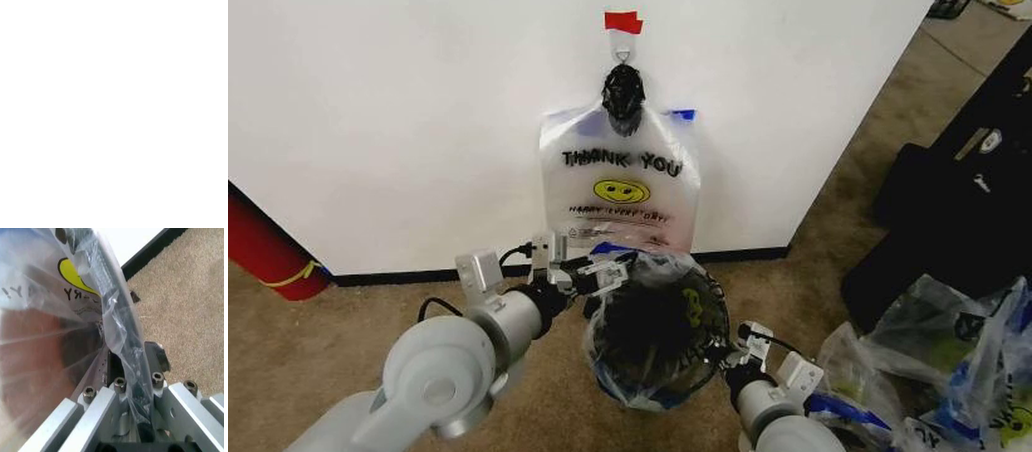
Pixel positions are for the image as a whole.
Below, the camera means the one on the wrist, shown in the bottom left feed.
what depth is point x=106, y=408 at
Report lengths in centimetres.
about 7.5 cm
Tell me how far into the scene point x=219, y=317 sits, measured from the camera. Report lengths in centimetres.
about 34.9 cm
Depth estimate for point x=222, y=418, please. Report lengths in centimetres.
about 6.8 cm
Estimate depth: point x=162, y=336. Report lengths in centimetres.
about 41.4 cm
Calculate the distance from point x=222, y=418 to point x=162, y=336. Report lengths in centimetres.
about 35.9 cm
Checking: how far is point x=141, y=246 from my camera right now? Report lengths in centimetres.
about 45.6 cm
